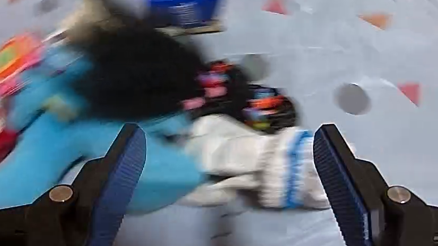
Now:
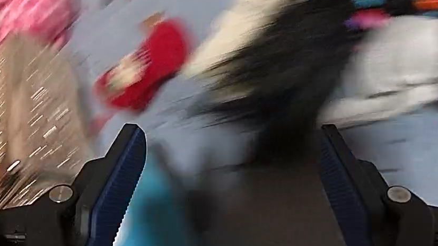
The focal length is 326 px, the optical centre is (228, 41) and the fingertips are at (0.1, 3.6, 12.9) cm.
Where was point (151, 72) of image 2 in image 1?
[5, 135]
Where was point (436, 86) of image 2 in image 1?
[252, 176]
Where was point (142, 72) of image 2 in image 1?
out of view
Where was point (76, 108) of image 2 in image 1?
out of view
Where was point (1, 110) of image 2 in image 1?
out of view
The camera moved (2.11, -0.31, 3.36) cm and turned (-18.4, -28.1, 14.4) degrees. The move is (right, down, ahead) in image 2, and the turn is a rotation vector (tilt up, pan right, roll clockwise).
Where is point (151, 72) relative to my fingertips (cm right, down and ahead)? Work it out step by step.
Same point in image 1: (5, 135)
Lens distortion: too large to triangulate
Depth ≈ 25.0 cm
Right of the camera ≈ -6.1 cm
Down from the camera ≈ 2.4 cm
From the fingertips = (right, down, depth) − fingertips = (-6.1, 2.4, 25.0) − (0.1, 3.6, 12.9) = (-6.2, -1.2, 12.1) cm
If I closed now, would that point be between the fingertips? no
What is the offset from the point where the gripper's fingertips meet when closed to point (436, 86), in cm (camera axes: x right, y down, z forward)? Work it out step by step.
Same point in image 1: (252, 176)
Lens distortion: too large to triangulate
Depth ≈ 12.9 cm
Right of the camera ≈ 9.7 cm
Down from the camera ≈ 2.1 cm
From the fingertips = (right, down, depth) − fingertips = (9.7, 2.1, 12.9) − (0.1, 3.6, 12.9) = (9.6, -1.5, 0.0) cm
If I closed now, would that point be between the fingertips? no
